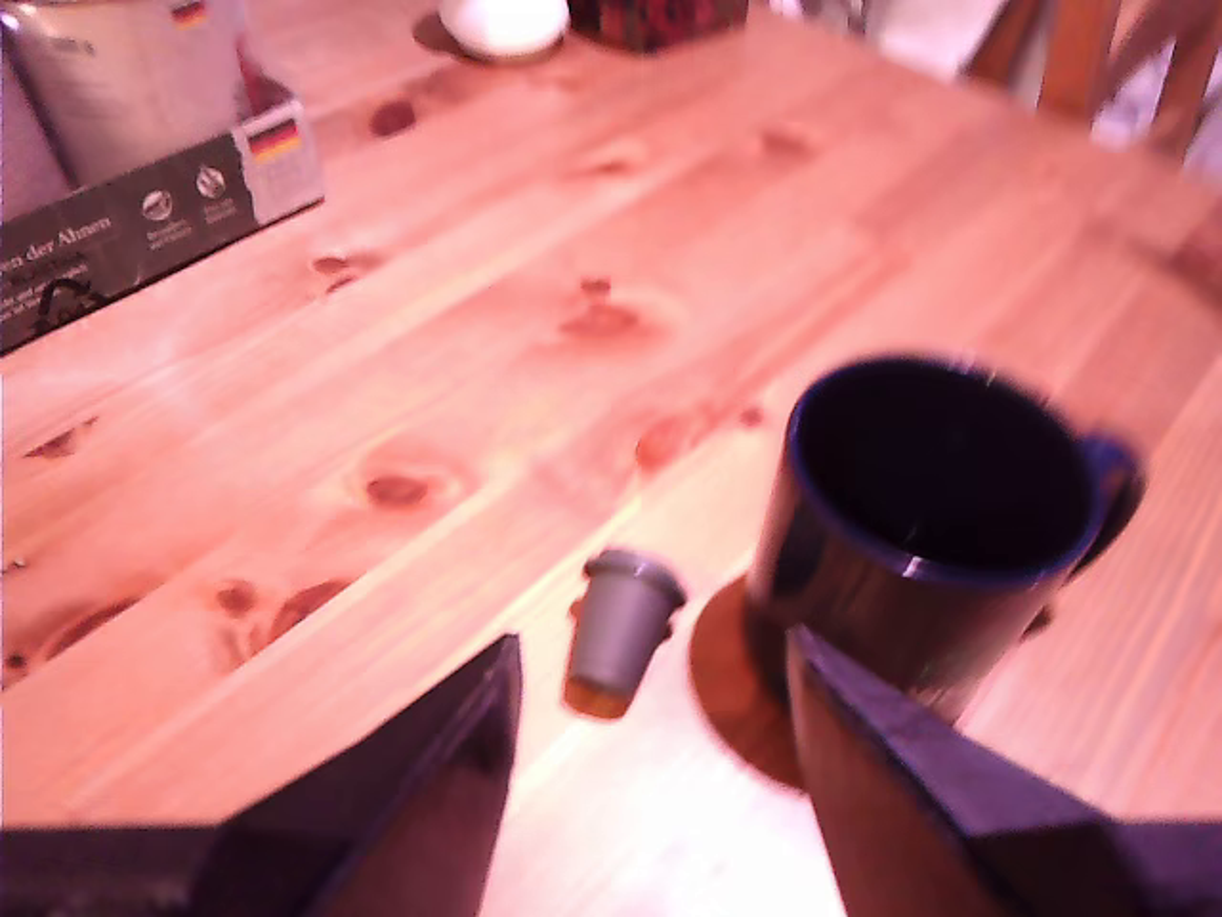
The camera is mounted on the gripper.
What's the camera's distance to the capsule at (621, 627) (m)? 0.272m, roughly.
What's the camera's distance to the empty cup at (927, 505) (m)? 0.288m, roughly.
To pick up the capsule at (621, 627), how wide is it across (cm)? 2.9cm wide.
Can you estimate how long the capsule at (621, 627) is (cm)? 5.3cm.
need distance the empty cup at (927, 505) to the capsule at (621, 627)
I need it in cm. roughly 10.9cm
